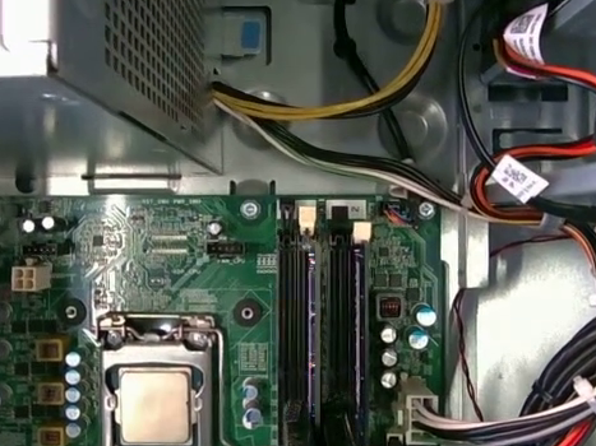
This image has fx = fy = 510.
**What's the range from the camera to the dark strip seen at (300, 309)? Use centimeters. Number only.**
20

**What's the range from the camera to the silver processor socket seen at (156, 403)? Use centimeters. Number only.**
21

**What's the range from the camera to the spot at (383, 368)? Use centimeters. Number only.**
20

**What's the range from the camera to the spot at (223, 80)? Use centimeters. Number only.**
22

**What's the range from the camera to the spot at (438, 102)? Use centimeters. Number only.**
22

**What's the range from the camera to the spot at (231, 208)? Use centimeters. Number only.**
21

